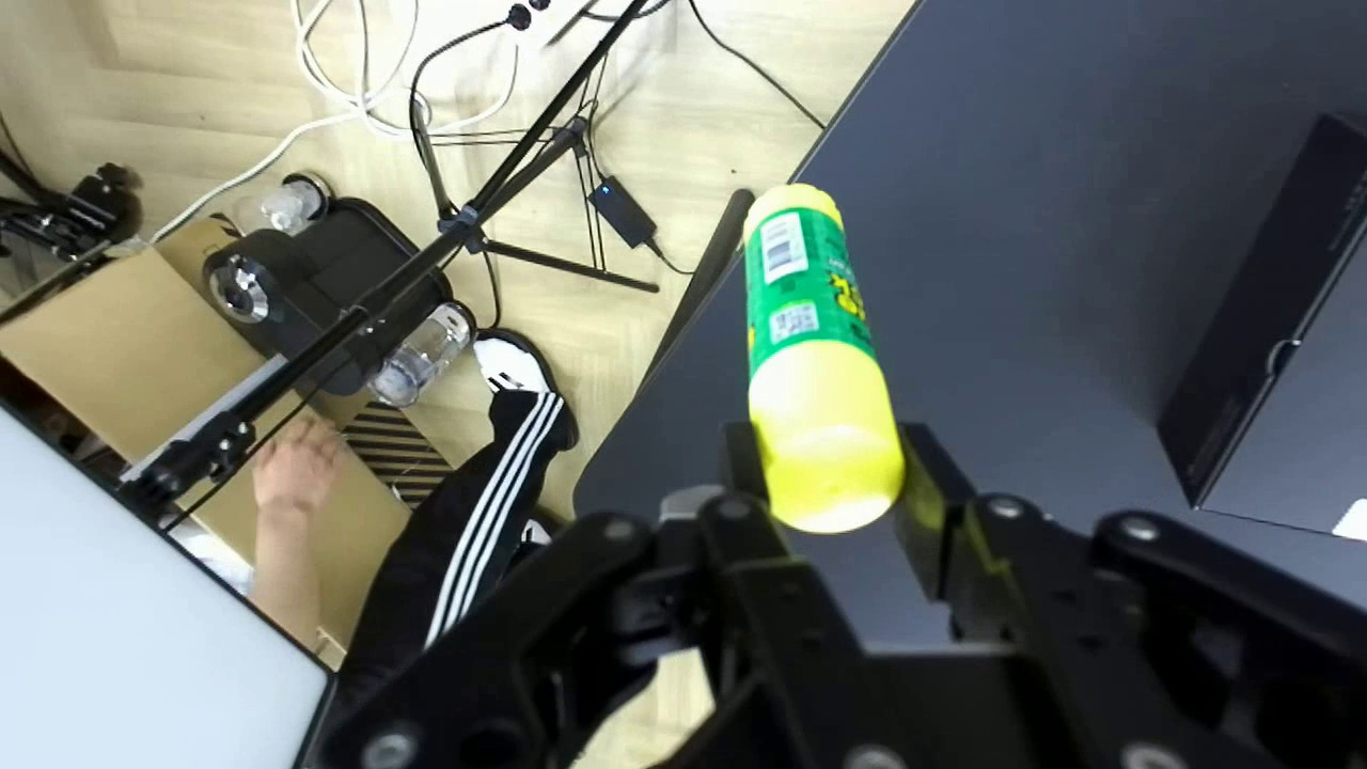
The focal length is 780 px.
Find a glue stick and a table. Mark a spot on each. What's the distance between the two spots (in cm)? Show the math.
Glue stick: pixel (818, 351), depth ≈ 16.6 cm
Table: pixel (1026, 266), depth ≈ 46.5 cm
Difference in the image plane ≈ 18.5 cm
Depth difference = 46.5 - 16.6 = 29.9 cm
Total distance = √(difference in the image plane² + depth difference²) = √(18.5² + 29.9²) = 35.2 cm
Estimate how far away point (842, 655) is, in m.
0.086
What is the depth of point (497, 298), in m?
1.476
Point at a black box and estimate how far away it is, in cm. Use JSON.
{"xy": [1288, 374], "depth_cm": 38.7}
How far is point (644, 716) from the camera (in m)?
2.123
